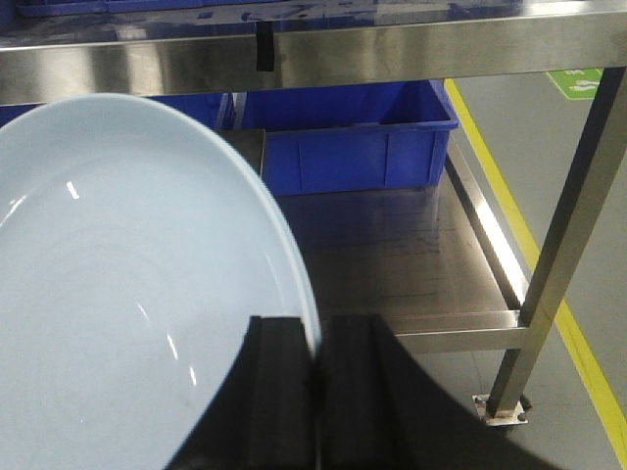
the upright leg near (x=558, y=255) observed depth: 0.72 metres
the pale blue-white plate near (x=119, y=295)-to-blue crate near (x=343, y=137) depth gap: 0.89 metres
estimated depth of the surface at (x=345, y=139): 1.08 metres
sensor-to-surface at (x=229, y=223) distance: 0.16 metres
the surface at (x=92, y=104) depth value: 0.16 metres
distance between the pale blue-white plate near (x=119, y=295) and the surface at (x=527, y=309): 0.77 metres
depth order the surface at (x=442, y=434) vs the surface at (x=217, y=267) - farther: the surface at (x=217, y=267)
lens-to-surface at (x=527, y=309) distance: 0.82 metres
